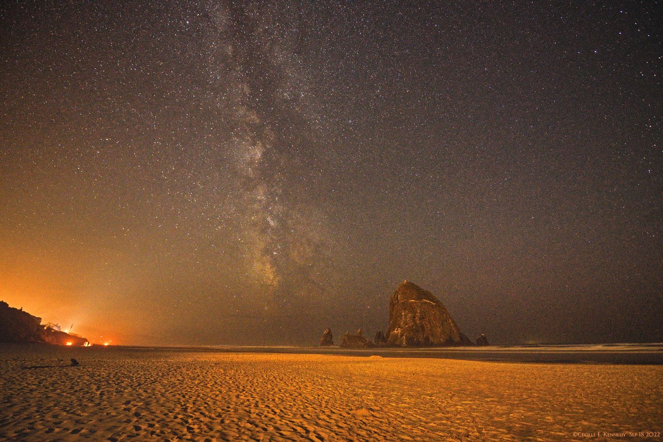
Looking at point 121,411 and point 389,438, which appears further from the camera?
point 121,411

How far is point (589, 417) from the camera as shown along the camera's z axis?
8492 millimetres

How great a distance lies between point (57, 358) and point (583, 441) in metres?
31.9

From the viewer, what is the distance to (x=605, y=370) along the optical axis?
19.4 meters

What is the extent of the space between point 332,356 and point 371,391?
86.9 feet

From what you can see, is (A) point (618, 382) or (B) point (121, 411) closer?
(B) point (121, 411)

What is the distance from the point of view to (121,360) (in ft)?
77.2

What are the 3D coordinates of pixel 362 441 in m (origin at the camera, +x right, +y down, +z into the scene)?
(0.69, 4.86, 6.30)

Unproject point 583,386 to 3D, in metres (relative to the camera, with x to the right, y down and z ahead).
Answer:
(11.78, 7.72, 13.36)

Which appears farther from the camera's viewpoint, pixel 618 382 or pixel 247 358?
pixel 247 358

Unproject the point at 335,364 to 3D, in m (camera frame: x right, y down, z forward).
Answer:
(0.35, 12.58, 25.16)

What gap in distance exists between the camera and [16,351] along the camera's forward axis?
28.0 meters

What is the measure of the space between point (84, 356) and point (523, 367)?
37.1 metres

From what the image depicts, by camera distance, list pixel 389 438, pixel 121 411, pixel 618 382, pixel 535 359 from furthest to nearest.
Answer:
1. pixel 535 359
2. pixel 618 382
3. pixel 121 411
4. pixel 389 438

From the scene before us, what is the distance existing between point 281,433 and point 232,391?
239 inches

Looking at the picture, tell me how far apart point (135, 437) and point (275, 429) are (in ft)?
9.49

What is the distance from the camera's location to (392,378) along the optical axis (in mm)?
15781

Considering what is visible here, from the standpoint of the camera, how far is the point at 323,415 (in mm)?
8320

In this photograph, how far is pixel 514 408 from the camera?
9516 millimetres

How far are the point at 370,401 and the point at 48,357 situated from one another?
27.4 metres

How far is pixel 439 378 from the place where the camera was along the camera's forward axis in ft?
52.5

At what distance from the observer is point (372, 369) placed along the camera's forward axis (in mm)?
20734

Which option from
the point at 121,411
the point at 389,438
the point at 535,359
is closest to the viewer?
the point at 389,438
